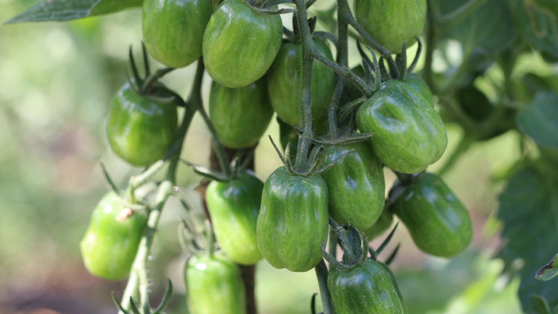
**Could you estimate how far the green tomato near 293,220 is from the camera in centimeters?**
35

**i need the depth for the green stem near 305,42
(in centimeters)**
37

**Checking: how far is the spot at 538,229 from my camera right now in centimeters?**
54

